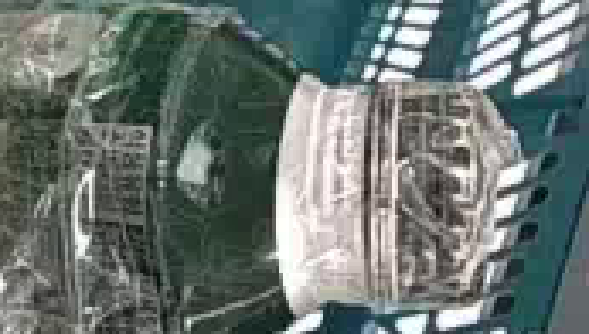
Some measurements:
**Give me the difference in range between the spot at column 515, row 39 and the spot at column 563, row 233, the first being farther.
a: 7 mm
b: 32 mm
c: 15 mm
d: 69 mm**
d

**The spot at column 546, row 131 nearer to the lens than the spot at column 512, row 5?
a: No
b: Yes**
b

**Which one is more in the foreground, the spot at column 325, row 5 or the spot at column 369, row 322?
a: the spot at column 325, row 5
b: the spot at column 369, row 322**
b

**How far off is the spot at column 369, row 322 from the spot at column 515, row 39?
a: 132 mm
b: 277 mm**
a

